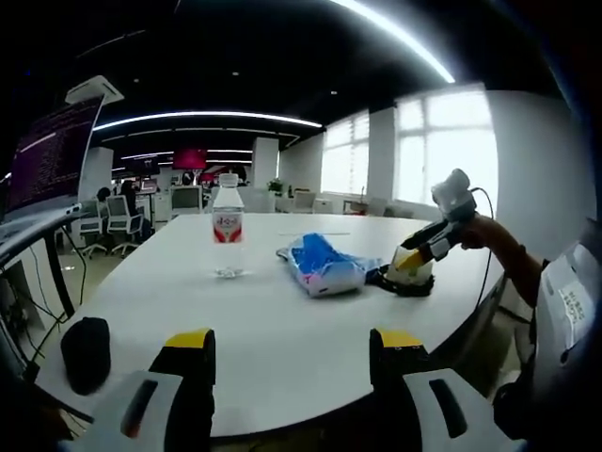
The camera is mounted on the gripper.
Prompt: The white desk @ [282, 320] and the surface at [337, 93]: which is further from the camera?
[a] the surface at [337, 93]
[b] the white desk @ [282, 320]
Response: a

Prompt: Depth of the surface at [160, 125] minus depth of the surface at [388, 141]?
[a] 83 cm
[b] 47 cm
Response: a

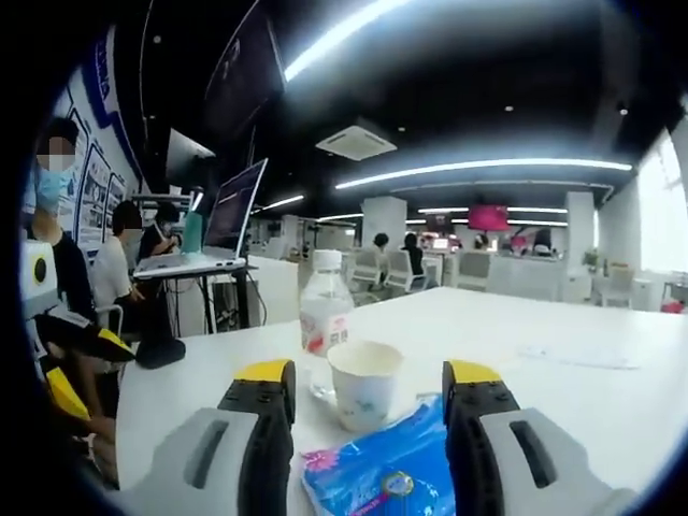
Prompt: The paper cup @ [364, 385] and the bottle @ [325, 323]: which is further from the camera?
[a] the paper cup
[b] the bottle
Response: b

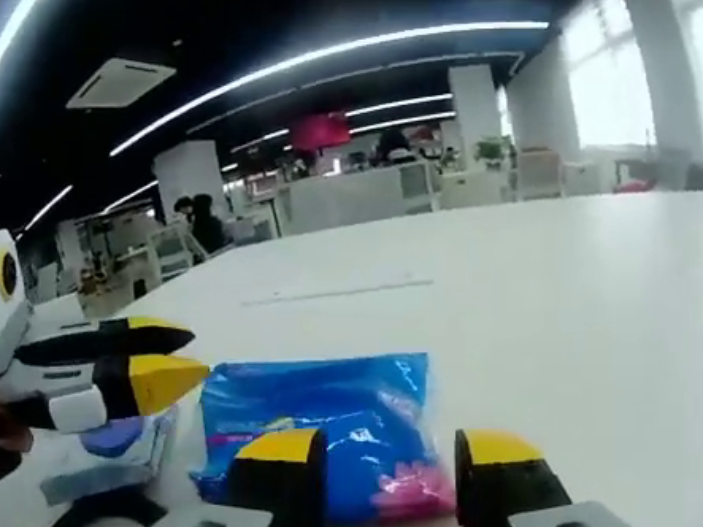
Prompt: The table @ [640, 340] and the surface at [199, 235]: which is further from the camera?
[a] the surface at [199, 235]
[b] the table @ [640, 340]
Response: a

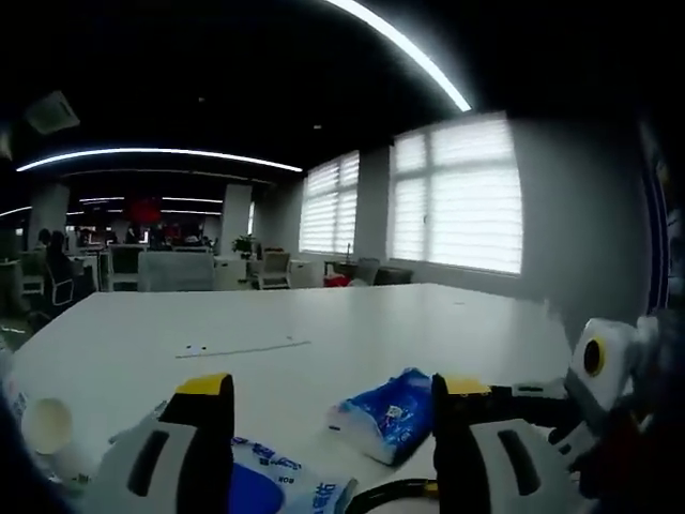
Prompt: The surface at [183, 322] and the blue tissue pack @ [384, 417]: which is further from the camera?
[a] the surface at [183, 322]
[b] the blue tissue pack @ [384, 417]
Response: a

